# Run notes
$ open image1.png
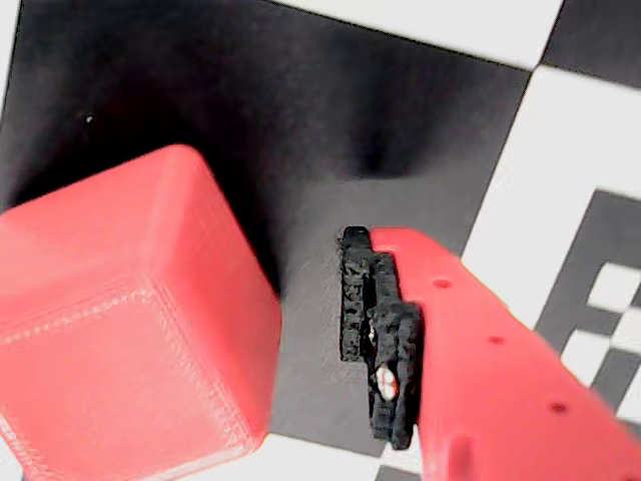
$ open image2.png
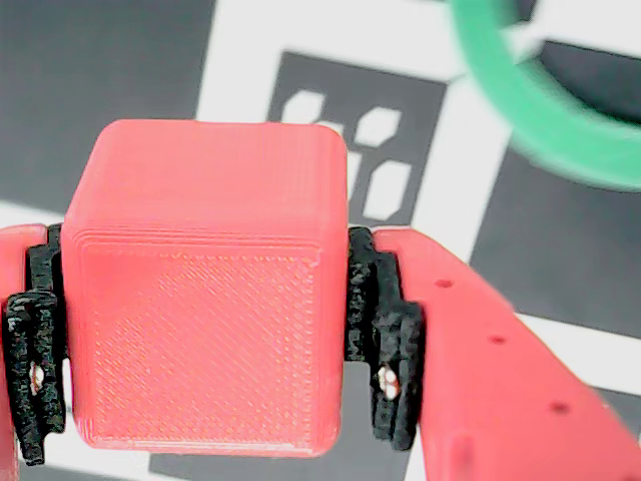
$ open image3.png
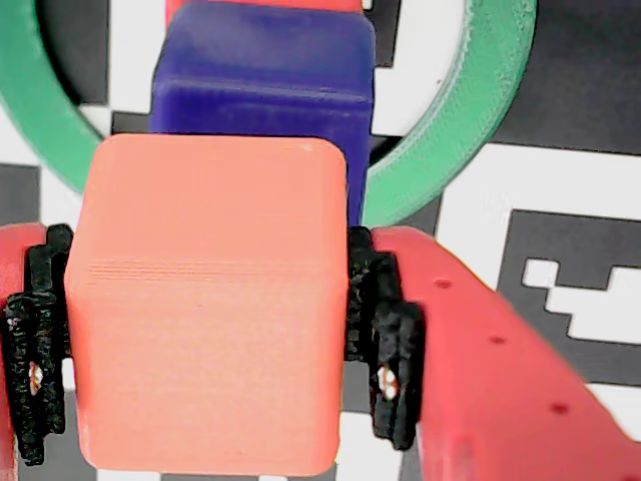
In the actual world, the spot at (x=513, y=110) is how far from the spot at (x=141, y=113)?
54 millimetres.
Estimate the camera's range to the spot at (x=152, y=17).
89 millimetres.
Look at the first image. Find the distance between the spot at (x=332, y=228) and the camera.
110 millimetres.
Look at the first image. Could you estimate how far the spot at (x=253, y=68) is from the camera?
99 millimetres.
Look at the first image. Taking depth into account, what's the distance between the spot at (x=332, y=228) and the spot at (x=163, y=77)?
36 millimetres.
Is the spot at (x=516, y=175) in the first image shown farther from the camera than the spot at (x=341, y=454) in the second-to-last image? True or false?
False.
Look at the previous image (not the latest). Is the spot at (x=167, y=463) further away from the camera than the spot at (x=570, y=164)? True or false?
True.
